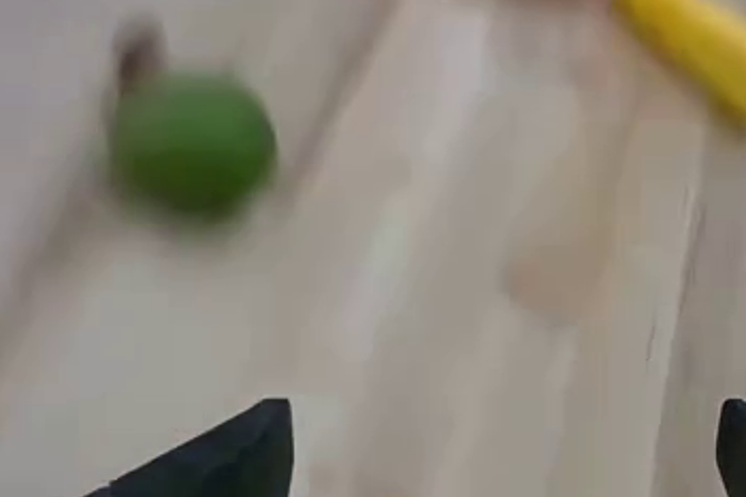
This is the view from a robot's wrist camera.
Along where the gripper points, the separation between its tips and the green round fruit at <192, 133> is 0.122 m.
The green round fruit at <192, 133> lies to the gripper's left.
